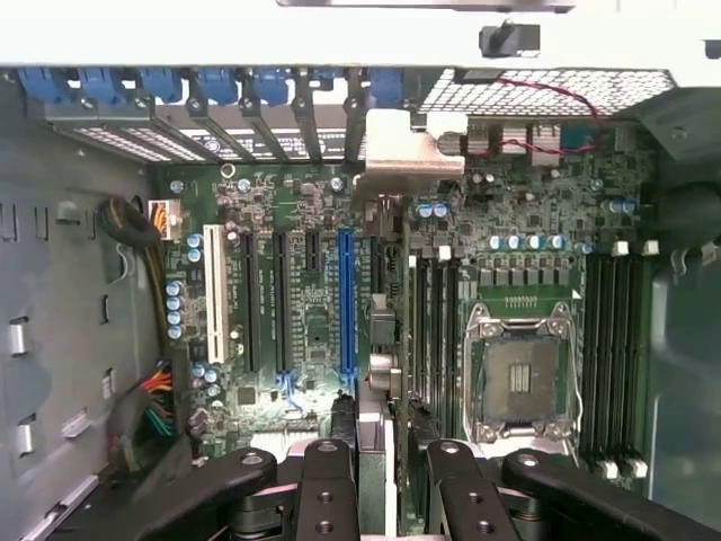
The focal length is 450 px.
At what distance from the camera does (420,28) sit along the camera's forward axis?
0.131 metres

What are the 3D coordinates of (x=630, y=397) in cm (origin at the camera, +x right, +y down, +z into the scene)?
(18.5, 8.3, 29.9)

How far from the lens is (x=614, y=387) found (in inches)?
11.68

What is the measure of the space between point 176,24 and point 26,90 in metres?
0.084

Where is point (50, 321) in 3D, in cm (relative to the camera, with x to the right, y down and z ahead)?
(-12.9, 1.9, 18.3)

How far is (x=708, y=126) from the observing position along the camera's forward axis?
0.679 ft

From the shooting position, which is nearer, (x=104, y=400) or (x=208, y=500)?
(x=208, y=500)

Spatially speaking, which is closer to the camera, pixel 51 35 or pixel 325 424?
pixel 51 35

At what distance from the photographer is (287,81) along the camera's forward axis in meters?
0.170

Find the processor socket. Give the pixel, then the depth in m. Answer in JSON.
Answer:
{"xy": [521, 378], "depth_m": 0.297}

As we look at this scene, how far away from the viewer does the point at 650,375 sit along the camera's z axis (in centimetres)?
30.1

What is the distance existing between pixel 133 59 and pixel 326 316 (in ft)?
0.624

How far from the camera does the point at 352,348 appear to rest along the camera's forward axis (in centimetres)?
28.6

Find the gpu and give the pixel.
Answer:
(382, 338)

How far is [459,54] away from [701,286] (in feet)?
0.747

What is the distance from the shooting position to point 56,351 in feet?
0.612

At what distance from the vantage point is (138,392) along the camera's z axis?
0.236 metres

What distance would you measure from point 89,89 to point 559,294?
28.0 cm

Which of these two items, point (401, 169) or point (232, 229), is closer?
point (401, 169)
